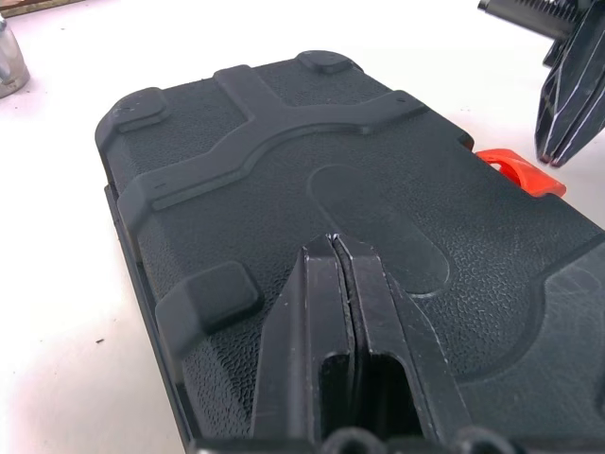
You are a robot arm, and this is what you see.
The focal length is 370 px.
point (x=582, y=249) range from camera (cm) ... 11.4
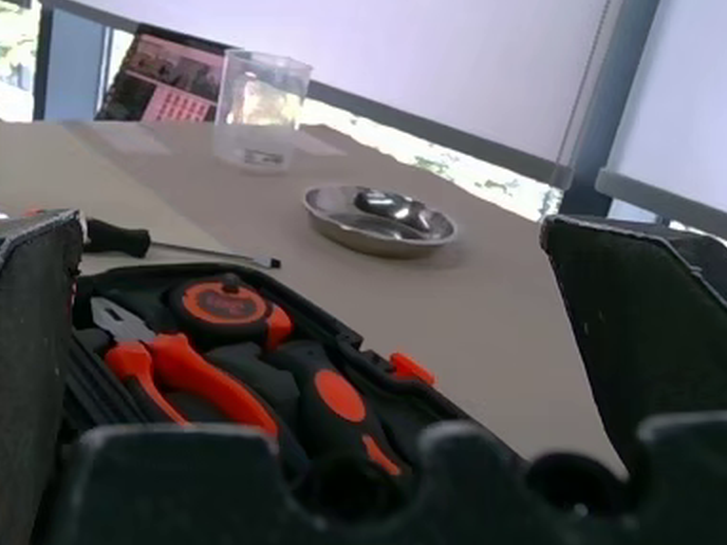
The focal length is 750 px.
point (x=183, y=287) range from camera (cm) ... 40.6
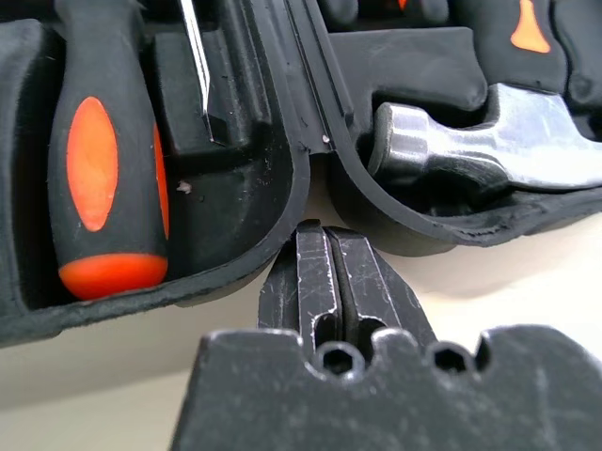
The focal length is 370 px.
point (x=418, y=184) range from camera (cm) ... 10.7
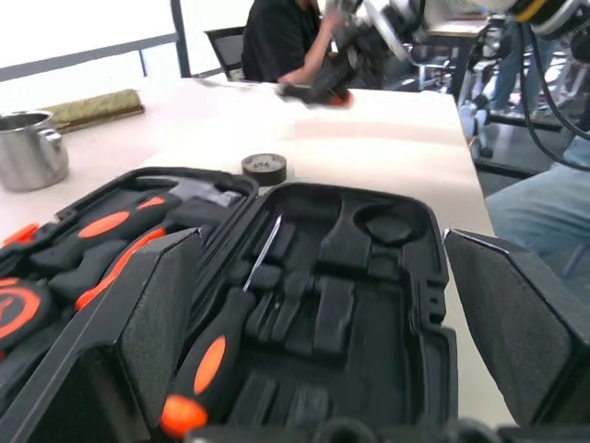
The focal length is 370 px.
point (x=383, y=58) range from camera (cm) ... 36.1
